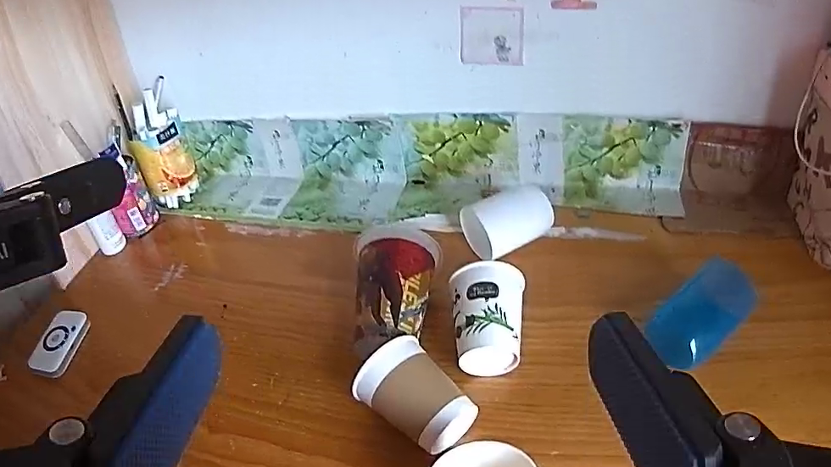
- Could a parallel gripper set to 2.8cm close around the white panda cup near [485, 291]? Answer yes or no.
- No
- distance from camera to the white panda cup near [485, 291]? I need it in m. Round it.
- Close to 0.44m.
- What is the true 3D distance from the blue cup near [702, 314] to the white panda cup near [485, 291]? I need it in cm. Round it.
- Roughly 20cm.
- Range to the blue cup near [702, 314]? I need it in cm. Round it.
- Estimated at 39cm.
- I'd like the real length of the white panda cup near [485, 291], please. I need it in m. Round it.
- That's around 0.10m.
